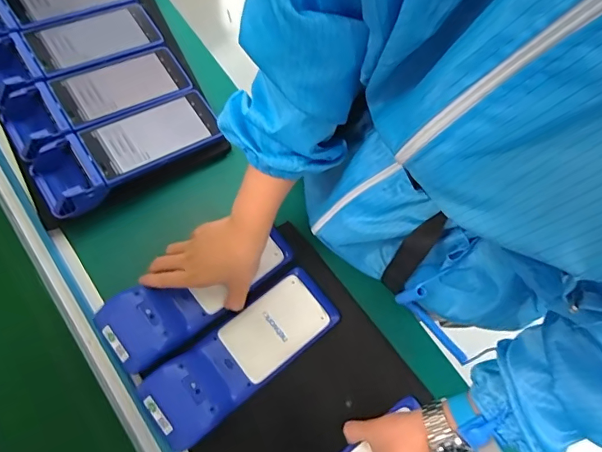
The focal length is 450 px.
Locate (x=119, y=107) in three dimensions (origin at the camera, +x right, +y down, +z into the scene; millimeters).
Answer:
(-226, -147, 547)

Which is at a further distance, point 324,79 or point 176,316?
point 176,316

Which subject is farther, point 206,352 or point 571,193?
point 206,352

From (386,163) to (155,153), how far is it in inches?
11.14

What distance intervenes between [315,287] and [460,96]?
0.34m

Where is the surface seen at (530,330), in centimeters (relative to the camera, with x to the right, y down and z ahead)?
(20.0, 9.2, 39.8)

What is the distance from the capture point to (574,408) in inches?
13.16

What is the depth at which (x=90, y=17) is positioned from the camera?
0.59 meters

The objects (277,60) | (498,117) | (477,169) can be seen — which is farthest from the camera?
(277,60)

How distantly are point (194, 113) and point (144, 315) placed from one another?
260mm

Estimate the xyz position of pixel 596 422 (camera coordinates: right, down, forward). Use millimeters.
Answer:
(208, 138, 323)

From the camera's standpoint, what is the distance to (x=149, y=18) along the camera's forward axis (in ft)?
2.03

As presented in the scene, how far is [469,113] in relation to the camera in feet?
0.71

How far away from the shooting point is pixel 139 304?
1.521ft

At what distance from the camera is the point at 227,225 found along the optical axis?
0.45 meters

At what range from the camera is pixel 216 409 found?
44.1 cm

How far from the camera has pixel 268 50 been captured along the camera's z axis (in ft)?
1.05

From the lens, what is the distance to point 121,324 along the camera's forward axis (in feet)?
1.49

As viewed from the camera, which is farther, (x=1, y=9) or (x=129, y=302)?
(x=1, y=9)

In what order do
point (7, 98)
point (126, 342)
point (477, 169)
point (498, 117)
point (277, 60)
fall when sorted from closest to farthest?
point (498, 117) → point (477, 169) → point (277, 60) → point (126, 342) → point (7, 98)

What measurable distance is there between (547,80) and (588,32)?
0.03 m

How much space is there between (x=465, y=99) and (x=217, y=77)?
1.731 ft

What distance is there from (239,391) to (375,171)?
0.27 meters
